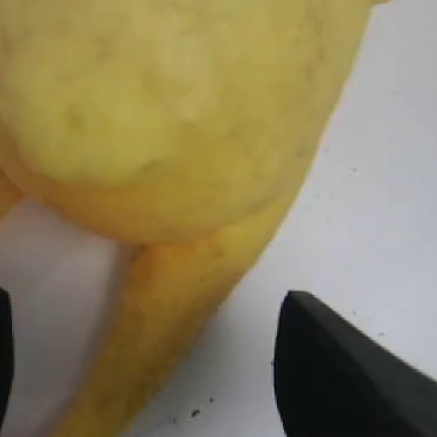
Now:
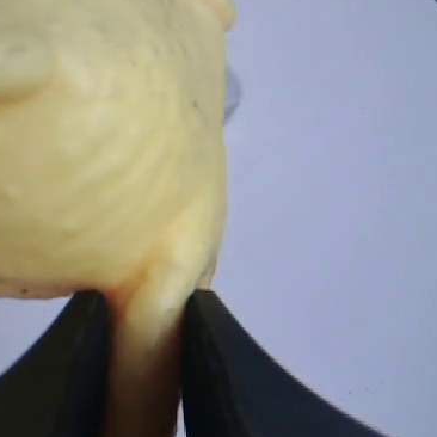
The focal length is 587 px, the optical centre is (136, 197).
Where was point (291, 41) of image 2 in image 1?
out of view
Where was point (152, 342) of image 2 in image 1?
moved
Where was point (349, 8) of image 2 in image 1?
out of view
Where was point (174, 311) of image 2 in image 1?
moved
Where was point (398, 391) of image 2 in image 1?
out of view
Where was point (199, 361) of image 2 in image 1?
on the gripper
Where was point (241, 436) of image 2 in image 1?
on the gripper
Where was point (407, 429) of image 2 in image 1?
out of view
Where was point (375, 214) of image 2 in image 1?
out of view
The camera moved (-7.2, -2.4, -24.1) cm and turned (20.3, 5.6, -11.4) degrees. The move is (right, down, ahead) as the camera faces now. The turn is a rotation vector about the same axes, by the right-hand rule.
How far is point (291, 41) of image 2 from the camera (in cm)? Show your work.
Same point in image 1: out of view, so can't triangulate
Depth ≈ 51.0 cm
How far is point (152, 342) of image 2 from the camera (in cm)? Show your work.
Same point in image 1: it moved, so can't triangulate
Depth ≈ 10.6 cm
